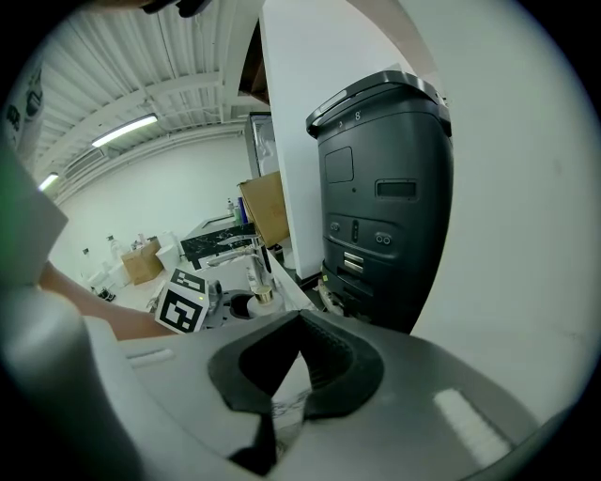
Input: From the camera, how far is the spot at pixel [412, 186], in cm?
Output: 30.5
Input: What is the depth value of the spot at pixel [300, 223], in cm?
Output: 86.7
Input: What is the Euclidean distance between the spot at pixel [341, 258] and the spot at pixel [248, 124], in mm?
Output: 1755
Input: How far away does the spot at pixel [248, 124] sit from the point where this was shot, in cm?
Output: 130.5
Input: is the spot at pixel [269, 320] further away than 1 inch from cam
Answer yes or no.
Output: yes
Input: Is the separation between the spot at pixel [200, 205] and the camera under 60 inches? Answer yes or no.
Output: no
